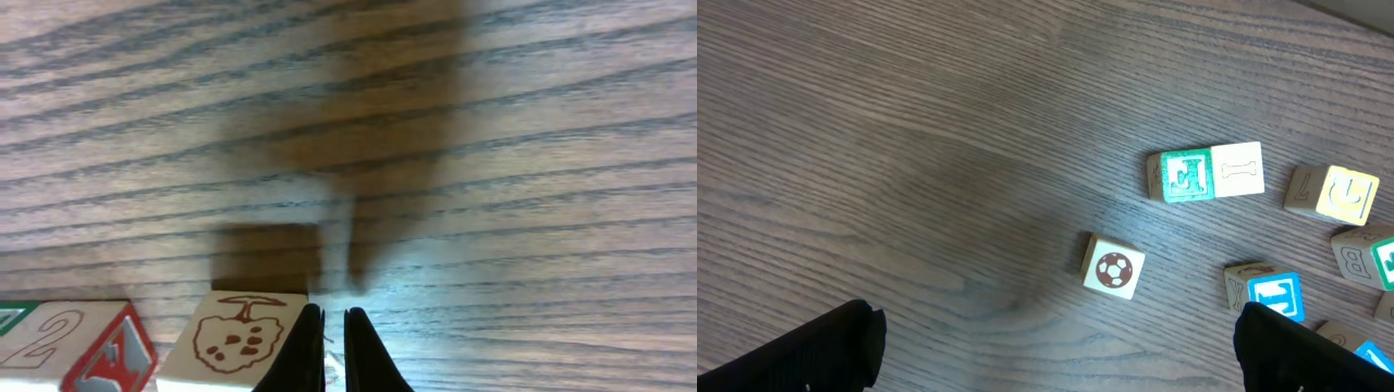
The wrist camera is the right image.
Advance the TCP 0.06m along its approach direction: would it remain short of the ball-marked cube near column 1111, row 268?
yes
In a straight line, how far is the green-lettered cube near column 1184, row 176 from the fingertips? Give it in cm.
approximately 14.8cm
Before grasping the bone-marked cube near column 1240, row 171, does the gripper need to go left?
no
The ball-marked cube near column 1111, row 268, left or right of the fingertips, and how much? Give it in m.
0.039m to the right
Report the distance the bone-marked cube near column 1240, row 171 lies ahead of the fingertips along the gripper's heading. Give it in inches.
approximately 4.9in
